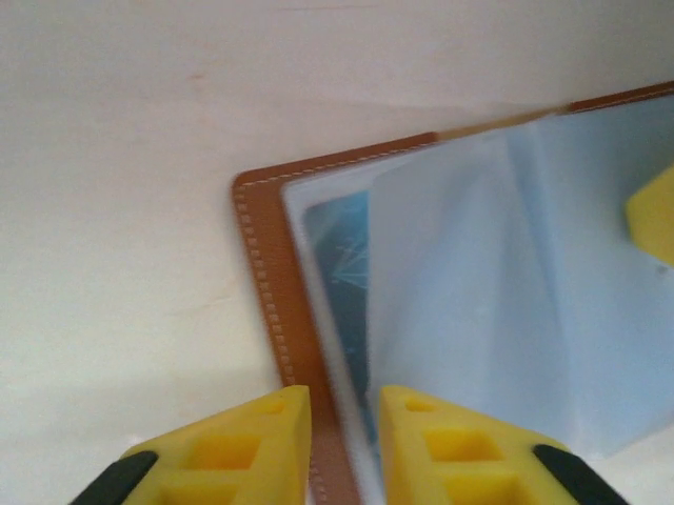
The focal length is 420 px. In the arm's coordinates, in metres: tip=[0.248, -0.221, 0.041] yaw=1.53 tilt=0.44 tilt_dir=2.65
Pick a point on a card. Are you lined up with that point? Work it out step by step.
Card: at (339, 263)
Spot straight below the gripper: (329, 375)
Gap right in the picture ≈ 0.003 m
Gap up in the picture ≈ 0.031 m
Picture right, in the arm's axes = (cos(yaw), sin(yaw)) = (cos(1.53), sin(1.53)) = (0.041, 0.999)
Picture up, in the arm's axes = (-sin(yaw), cos(yaw)) = (-0.999, 0.041)
Move = gap right · picture right + gap up · picture up = 0.003 · (0.041, 0.999) + 0.031 · (-0.999, 0.041) = (-0.031, 0.004) m
Target = tip + move = (0.248, -0.221) + (-0.031, 0.004) = (0.217, -0.217) m
Length of the move = √((-0.031)² + 0.004²) = 0.031 m
Lined up (within 0.02 m)? 0.031 ≥ 0.02, so no
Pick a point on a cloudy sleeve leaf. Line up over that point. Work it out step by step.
Cloudy sleeve leaf: at (495, 274)
Spot straight below the gripper: (329, 375)
Gap right in the picture ≈ 0.048 m
Gap up in the picture ≈ 0.027 m
Picture right, in the arm's axes = (cos(yaw), sin(yaw)) = (cos(1.53), sin(1.53)) = (0.041, 0.999)
Picture up, in the arm's axes = (-sin(yaw), cos(yaw)) = (-0.999, 0.041)
Move = gap right · picture right + gap up · picture up = 0.048 · (0.041, 0.999) + 0.027 · (-0.999, 0.041) = (-0.025, 0.049) m
Target = tip + move = (0.248, -0.221) + (-0.025, 0.049) = (0.223, -0.172) m
Length of the move = √((-0.025)² + 0.049²) = 0.055 m
Lined up before moving (within 0.02 m)? 0.055 ≥ 0.02, so no
